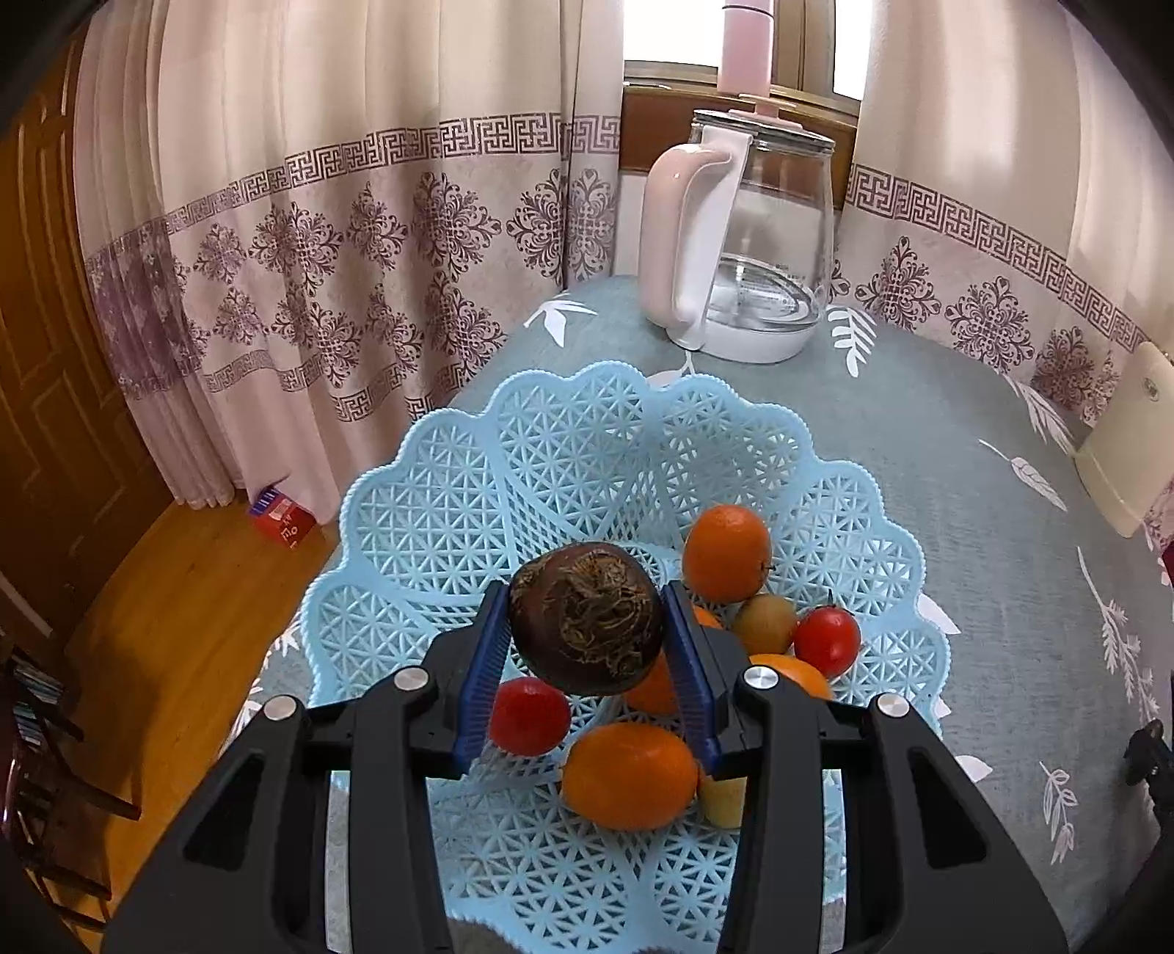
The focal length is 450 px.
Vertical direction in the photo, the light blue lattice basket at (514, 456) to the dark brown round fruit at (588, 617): down.
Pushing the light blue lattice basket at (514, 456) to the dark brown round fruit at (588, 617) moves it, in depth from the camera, closer
